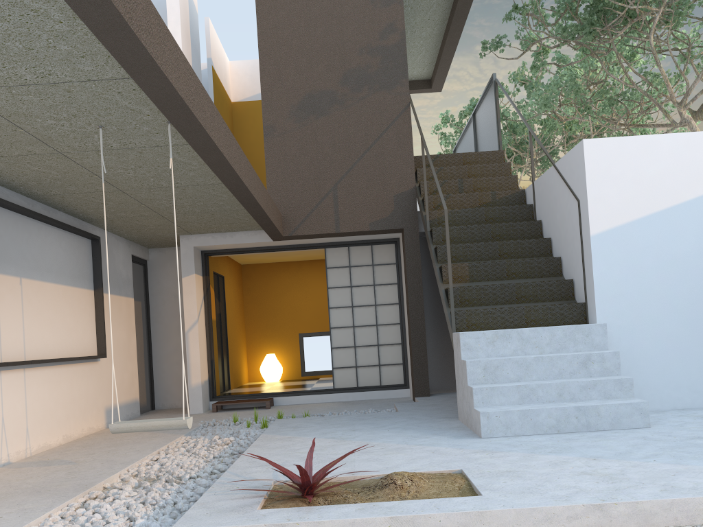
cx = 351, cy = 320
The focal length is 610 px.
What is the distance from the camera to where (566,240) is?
5.48 metres

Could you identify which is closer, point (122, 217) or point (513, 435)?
point (513, 435)

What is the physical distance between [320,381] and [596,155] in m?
5.88

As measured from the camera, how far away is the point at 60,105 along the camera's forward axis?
3.33 m

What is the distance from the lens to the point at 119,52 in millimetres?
2494

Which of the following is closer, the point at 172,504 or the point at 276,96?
the point at 172,504

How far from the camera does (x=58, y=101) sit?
3277mm

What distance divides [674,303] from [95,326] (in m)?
5.50

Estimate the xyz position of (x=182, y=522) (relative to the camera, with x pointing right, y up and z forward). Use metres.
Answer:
(-0.73, -0.87, 2.61)

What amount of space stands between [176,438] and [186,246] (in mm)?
2838

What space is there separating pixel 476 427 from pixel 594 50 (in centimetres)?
606

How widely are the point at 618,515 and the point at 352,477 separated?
1347mm

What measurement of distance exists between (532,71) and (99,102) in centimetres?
658

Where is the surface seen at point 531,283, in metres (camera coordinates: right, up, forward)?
(1.59, 0.33, 5.35)

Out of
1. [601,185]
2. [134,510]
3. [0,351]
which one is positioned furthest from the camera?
[601,185]

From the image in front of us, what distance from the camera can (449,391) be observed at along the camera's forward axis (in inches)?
294

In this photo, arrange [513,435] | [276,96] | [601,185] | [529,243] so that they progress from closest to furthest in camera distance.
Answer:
[513,435]
[601,185]
[529,243]
[276,96]

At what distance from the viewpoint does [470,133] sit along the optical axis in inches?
368

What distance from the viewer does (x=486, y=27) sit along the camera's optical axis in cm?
1905

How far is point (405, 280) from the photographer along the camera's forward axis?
732 centimetres

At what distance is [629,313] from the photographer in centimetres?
492

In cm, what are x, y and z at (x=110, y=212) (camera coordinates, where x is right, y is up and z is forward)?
(-237, 107, 596)

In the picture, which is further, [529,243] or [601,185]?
[529,243]
